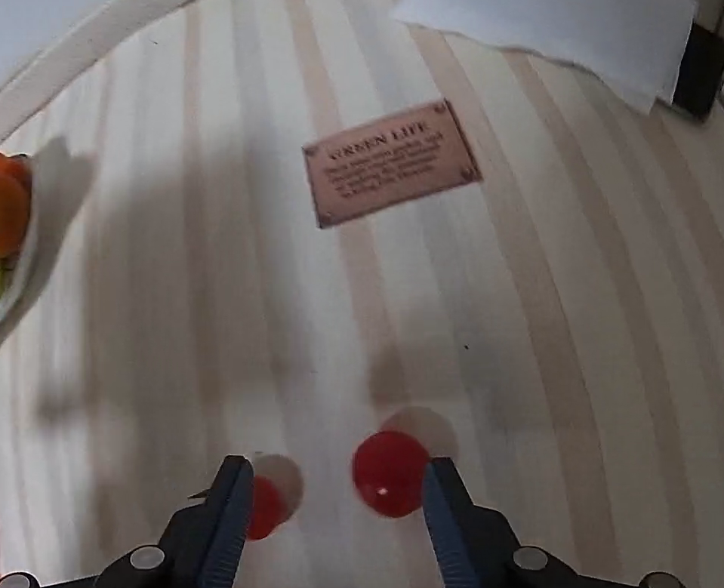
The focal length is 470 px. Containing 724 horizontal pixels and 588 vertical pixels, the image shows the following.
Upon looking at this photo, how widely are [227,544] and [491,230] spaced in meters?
0.14

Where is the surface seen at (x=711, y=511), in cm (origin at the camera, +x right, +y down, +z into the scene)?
(13.2, 7.4, 12.3)

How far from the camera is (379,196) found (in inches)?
7.71

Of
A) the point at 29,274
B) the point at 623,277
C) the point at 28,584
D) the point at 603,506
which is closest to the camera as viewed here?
the point at 28,584

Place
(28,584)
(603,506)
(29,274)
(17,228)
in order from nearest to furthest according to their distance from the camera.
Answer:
(28,584), (603,506), (17,228), (29,274)

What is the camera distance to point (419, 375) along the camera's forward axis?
0.557ft

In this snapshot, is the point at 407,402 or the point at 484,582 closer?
the point at 484,582

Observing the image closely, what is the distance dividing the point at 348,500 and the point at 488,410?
0.06 m

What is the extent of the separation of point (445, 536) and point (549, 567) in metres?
0.03

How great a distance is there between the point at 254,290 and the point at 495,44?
0.541 ft

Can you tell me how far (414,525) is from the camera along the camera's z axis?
154 mm

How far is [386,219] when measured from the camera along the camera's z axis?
192 millimetres

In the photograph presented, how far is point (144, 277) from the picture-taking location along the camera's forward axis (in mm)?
223

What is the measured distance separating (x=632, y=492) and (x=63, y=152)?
39.8cm

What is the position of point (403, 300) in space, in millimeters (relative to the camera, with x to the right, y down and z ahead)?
(16, 3, 180)

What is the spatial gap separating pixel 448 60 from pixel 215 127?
12.8cm

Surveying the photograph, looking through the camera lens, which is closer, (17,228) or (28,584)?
(28,584)

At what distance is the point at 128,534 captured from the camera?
185 mm

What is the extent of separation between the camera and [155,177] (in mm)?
243

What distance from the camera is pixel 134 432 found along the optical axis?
0.20 meters

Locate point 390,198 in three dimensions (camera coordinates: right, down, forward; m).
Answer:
(0.012, -0.040, 0.194)

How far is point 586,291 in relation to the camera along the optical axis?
0.16 meters

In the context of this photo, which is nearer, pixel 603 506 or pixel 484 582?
pixel 484 582
